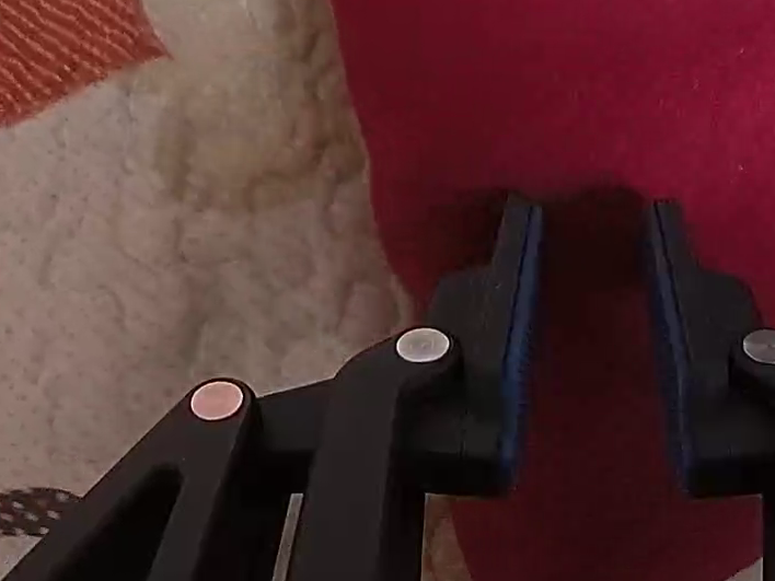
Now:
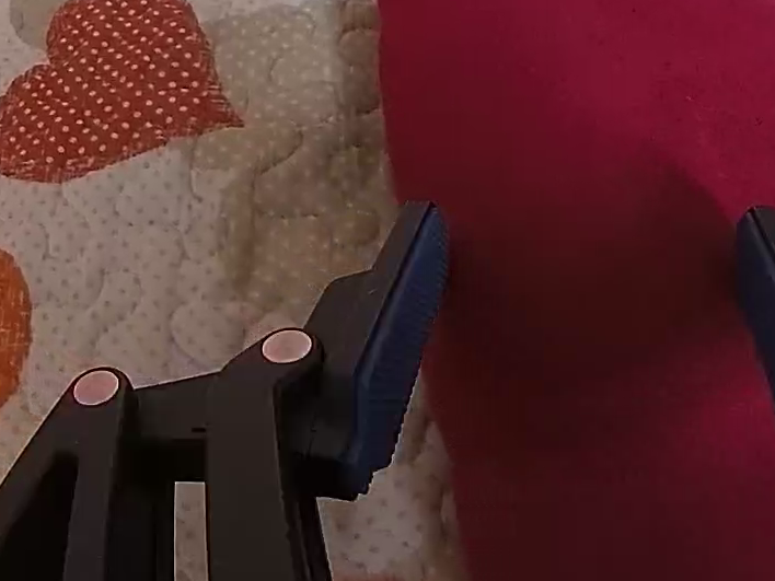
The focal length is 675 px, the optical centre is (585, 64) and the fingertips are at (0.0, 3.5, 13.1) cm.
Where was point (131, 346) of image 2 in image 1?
[83, 254]
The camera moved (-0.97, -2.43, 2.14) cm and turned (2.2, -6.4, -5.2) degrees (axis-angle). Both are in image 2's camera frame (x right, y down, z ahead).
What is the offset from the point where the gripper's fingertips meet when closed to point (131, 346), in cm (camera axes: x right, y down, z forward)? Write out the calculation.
In image 1: (83, 254)
Lens distortion: too large to triangulate
Estimated depth ≈ 12.8 cm
Right of the camera ≈ -11.2 cm
Down from the camera ≈ 7.0 cm
From the fingertips = (right, down, depth) - fingertips = (-11.2, 7.0, 12.8) - (0.0, 3.5, 13.1) = (-11.2, 3.5, -0.3) cm
Would closing now pinch that exact spot? no
